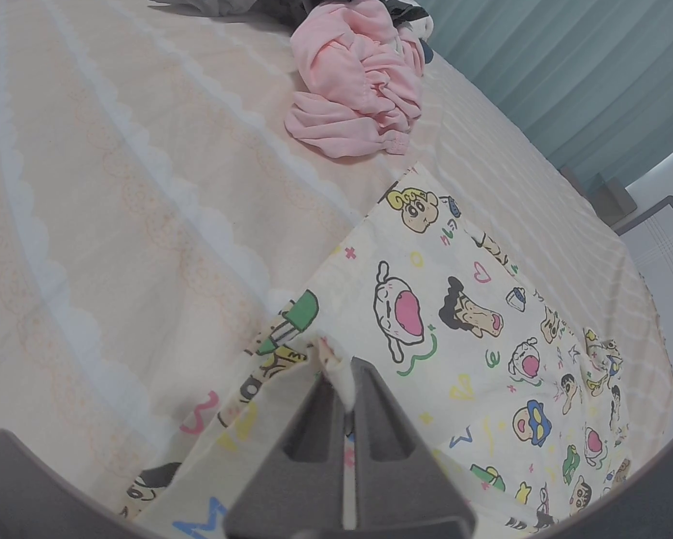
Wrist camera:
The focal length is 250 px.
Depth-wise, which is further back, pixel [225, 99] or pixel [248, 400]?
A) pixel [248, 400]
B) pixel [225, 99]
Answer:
B
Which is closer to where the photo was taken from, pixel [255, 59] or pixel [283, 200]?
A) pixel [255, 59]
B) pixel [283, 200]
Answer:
B
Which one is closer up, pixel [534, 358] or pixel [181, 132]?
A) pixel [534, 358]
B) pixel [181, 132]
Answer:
B
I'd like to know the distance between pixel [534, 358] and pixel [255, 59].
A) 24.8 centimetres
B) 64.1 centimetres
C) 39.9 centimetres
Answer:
C
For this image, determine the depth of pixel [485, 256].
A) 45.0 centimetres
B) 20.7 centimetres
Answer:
B
